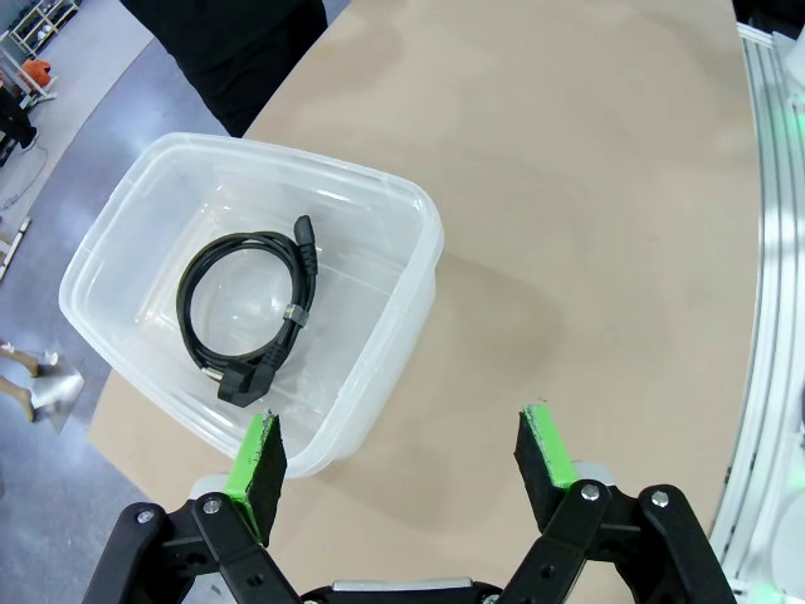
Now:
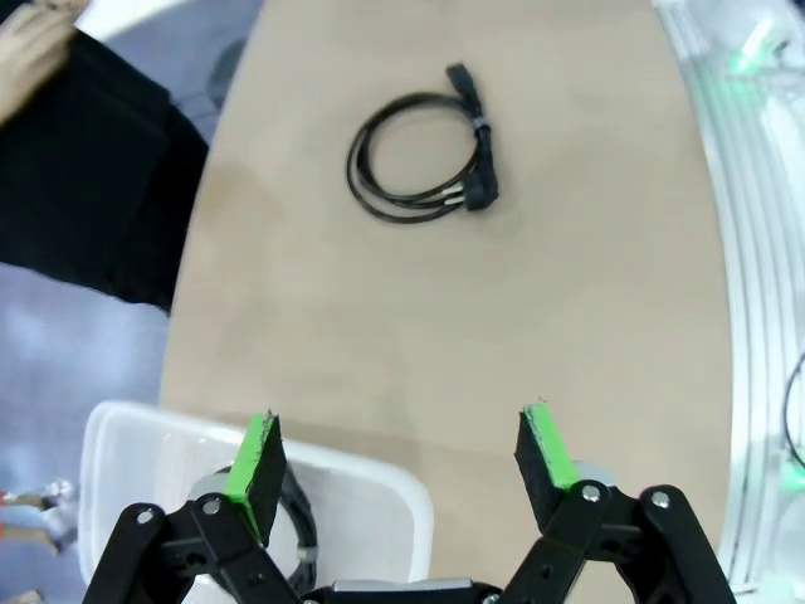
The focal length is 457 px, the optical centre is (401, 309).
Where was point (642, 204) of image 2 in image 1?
[690, 127]
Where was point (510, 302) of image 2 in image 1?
[558, 160]
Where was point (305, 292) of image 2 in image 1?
[380, 122]
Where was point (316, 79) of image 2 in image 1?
out of view
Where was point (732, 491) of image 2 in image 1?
[739, 459]
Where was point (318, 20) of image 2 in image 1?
out of view
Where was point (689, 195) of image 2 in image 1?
[734, 134]
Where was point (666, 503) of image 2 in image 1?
on the gripper
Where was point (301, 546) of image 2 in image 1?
[292, 303]
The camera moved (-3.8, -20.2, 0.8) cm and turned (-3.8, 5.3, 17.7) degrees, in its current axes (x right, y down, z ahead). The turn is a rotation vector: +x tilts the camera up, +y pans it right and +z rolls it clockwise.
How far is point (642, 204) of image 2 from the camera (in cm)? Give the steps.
In image 1: (690, 127)
Lens distortion: too large to triangulate
Depth by eye ≈ 39.8 cm
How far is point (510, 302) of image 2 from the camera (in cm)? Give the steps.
In image 1: (558, 160)
Lens distortion: too large to triangulate
Depth by eye ≈ 40.7 cm
